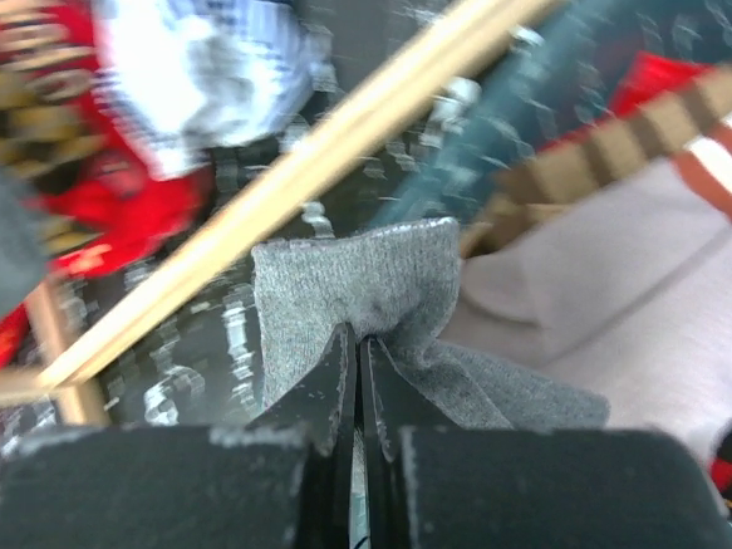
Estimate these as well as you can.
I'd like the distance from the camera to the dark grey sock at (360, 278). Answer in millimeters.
144 mm.
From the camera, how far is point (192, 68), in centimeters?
32.4 cm.
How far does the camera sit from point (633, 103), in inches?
10.1 in.
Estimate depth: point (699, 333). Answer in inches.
8.6 in.
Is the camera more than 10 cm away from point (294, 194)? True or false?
True.
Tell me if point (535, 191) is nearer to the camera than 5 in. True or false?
False.
